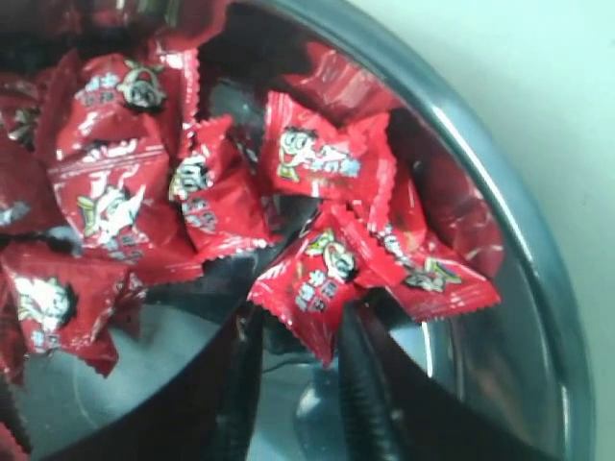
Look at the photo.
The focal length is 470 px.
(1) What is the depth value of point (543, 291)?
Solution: I'd estimate 10.2 centimeters.
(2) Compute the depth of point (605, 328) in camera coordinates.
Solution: Around 14.1 centimeters.
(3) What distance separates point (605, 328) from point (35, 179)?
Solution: Around 16.3 centimeters.
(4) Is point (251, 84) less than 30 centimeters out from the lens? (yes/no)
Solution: yes
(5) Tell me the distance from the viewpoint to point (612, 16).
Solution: 13.2 centimeters or so.
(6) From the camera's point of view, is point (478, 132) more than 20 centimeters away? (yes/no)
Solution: no
